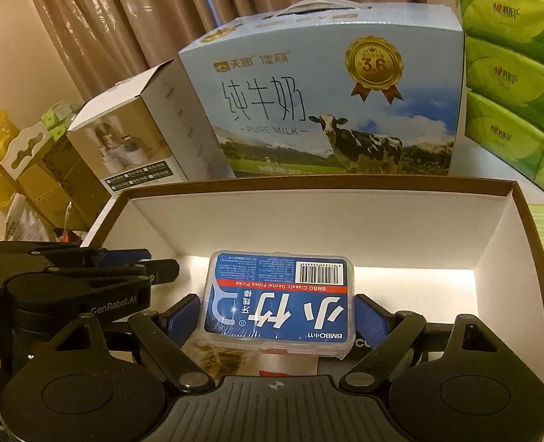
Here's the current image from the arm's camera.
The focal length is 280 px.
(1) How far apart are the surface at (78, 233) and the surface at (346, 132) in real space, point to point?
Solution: 107.7 cm
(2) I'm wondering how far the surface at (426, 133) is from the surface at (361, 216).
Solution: 9.8 cm
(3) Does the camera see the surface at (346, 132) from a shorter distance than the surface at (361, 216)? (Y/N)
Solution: N
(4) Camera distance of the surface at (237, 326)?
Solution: 12.4 cm
